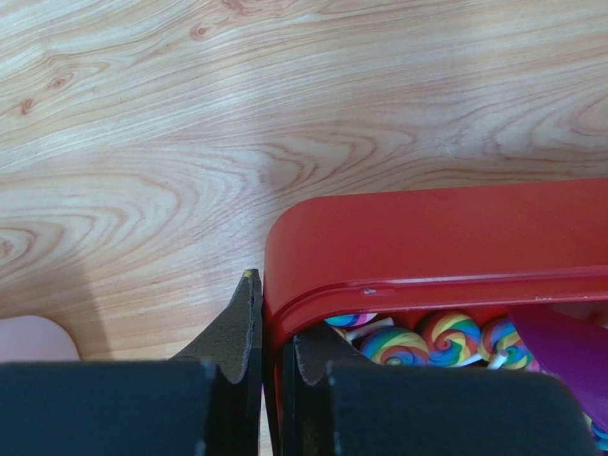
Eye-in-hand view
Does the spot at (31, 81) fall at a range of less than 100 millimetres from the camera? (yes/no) No.
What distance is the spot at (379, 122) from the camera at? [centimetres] 20 centimetres.
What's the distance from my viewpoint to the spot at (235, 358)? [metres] 0.07 metres.
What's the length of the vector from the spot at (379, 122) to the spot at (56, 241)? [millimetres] 181 millimetres.
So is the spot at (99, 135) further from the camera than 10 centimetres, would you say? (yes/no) Yes.
